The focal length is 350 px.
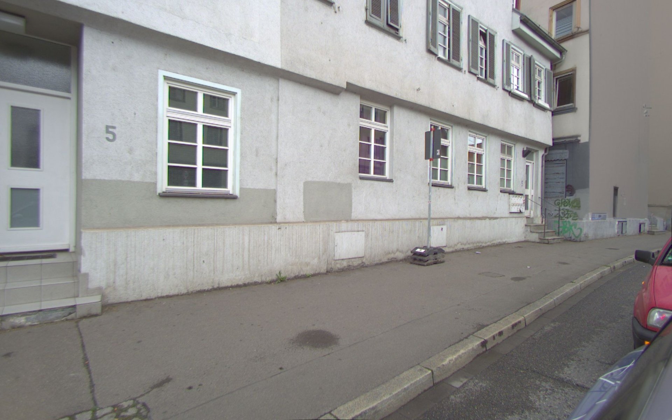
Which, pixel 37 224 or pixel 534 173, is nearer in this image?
pixel 37 224

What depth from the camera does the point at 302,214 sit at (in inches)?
251

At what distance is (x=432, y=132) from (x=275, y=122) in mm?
3732

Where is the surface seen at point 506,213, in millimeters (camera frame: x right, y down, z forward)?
(5884, 236, 11648)

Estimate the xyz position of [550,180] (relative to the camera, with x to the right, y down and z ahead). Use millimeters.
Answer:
(9061, -1004, 14368)

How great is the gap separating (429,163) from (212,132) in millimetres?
5173

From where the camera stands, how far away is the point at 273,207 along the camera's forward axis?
5993 mm

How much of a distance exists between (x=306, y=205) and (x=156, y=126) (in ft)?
9.01

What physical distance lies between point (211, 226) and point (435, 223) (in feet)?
19.0

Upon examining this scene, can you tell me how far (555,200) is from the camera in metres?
14.2

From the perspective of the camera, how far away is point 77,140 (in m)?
4.60

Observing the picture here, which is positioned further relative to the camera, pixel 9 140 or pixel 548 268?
pixel 548 268

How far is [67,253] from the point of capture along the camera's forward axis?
191 inches

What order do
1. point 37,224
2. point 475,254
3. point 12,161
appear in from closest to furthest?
point 37,224
point 12,161
point 475,254

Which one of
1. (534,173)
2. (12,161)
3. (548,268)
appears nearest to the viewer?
(12,161)

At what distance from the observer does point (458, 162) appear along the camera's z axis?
32.1 ft

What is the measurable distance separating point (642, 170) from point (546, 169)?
18.3 feet

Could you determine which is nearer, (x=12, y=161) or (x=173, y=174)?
(x=173, y=174)

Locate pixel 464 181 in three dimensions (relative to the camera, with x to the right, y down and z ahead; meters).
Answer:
(3.83, -0.69, 10.00)

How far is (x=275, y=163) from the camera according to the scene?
605cm

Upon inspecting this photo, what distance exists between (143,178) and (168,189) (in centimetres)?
38

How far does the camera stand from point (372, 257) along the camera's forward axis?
7.41 metres

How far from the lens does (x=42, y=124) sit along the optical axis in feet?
15.5
